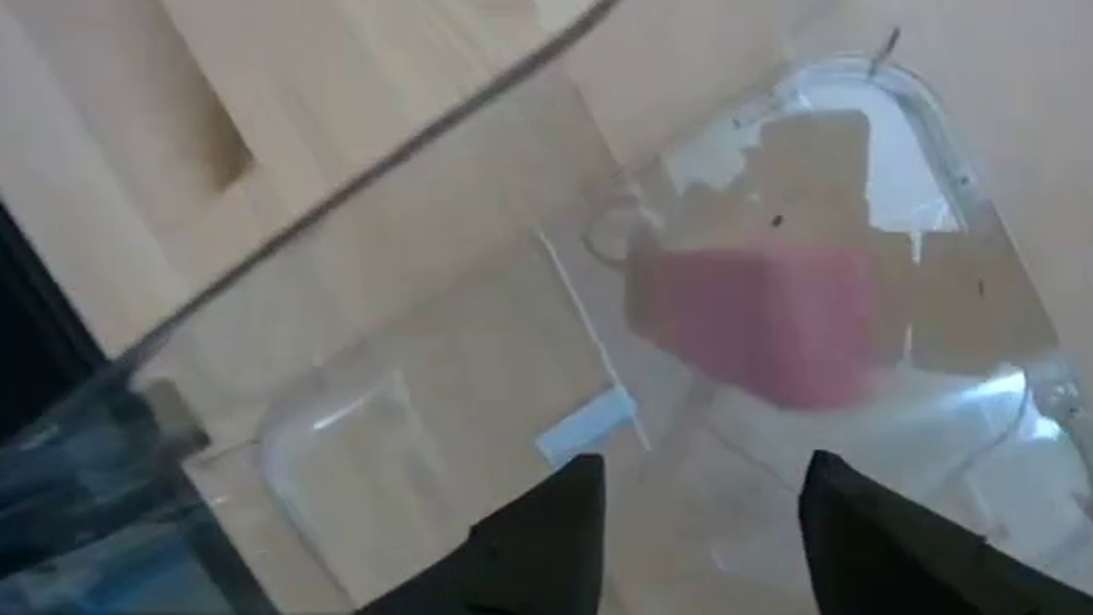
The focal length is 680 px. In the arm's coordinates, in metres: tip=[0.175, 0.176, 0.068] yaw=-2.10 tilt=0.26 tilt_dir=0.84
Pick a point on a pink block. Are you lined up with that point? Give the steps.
Pink block: at (768, 316)
Going straight down, the gripper lands at: (759, 348)
Gap right in the picture: about 0.002 m
Gap up in the picture: about 0.008 m
Picture right, in the arm's axes = (cos(yaw), sin(yaw)) = (cos(-2.10), sin(-2.10)) = (-0.505, -0.863)
Picture up, in the arm's axes = (-sin(yaw), cos(yaw)) = (0.863, -0.505)
Move = gap right * picture right + gap up * picture up = 0.002 * (-0.505, -0.863) + 0.008 * (0.863, -0.505) = (0.006, -0.006) m
Target = tip + move = (0.175, 0.176) + (0.006, -0.006) = (0.181, 0.170) m
Length of the move = sqrt(0.006^2 + (-0.006)^2) = 0.008 m
Lined up (within 0.02 m)? 0.008 < 0.02, so yes
